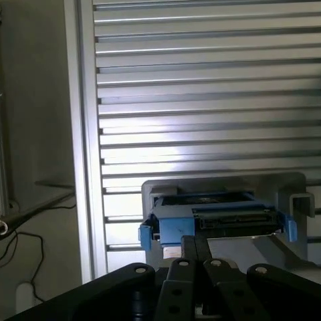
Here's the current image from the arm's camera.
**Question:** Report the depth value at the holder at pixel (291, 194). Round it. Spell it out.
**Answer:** thirty centimetres

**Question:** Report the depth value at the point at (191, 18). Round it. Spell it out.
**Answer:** thirty-four centimetres

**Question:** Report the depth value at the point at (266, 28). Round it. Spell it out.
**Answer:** thirty-three centimetres

